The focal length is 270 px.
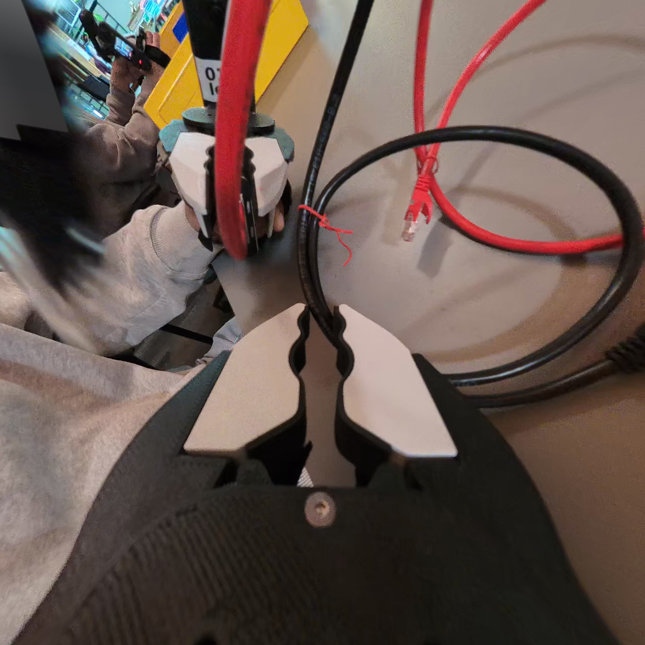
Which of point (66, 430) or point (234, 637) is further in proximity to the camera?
point (66, 430)

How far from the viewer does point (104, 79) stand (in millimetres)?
1875

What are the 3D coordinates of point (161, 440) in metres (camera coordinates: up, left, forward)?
(-0.029, 0.039, 0.066)

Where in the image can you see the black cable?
(525, 138)

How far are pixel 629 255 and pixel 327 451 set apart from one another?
0.565 ft

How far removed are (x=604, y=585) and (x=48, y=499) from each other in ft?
1.060

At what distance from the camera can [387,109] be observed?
24.9 centimetres

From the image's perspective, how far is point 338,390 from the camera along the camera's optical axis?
8.1 centimetres

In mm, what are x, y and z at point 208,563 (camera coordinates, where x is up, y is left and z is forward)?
(-39, 18, 44)

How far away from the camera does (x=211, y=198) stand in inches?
6.30

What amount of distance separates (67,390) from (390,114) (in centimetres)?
43.1

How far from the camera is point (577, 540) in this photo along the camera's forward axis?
0.099m

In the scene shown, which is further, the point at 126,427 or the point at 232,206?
the point at 126,427

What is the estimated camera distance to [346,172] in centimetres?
14.6

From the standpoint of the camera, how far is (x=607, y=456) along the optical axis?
10.2cm

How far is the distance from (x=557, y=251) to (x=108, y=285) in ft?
1.441

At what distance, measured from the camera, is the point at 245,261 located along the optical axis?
1.003ft
